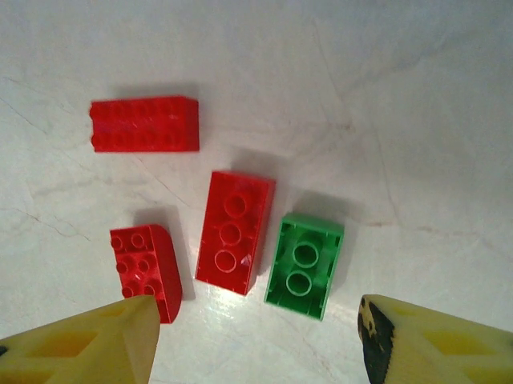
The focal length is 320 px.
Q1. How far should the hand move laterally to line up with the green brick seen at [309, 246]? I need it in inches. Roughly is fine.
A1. right by 1in

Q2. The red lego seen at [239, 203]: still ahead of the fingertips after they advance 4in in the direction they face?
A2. no

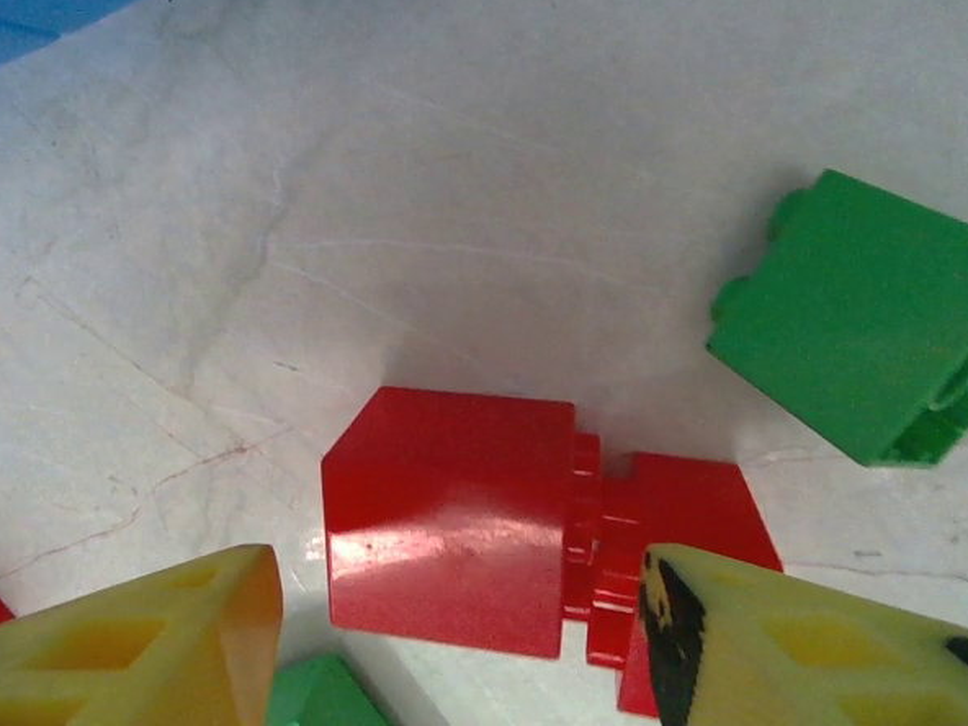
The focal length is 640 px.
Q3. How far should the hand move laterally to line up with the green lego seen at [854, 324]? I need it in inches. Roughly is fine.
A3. right by 2in

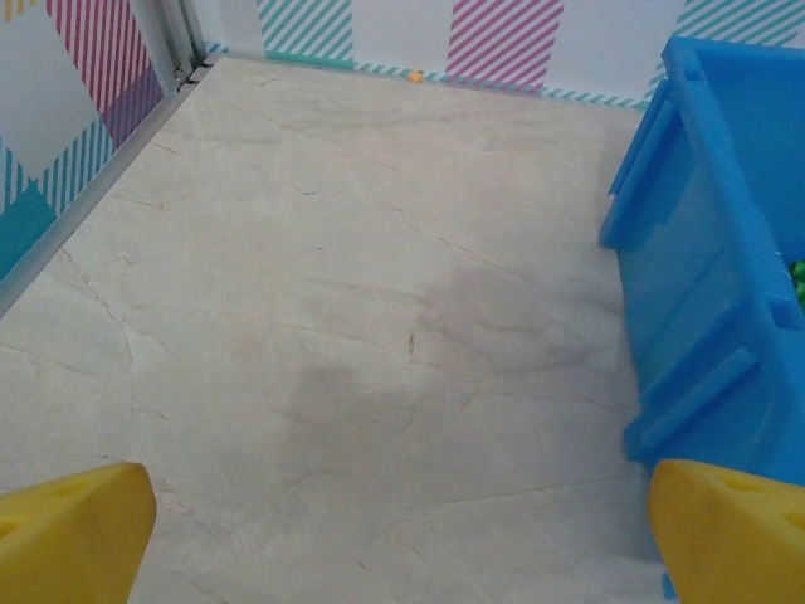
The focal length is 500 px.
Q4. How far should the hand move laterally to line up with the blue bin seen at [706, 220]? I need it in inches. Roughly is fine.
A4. right by 5in

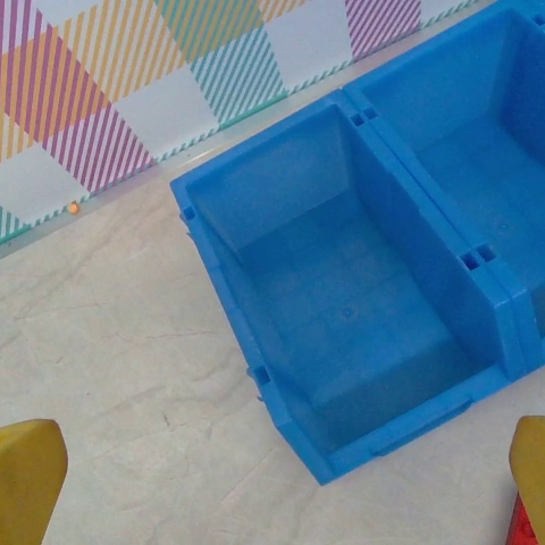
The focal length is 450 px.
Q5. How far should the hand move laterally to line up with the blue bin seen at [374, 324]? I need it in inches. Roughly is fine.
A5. right by 3in

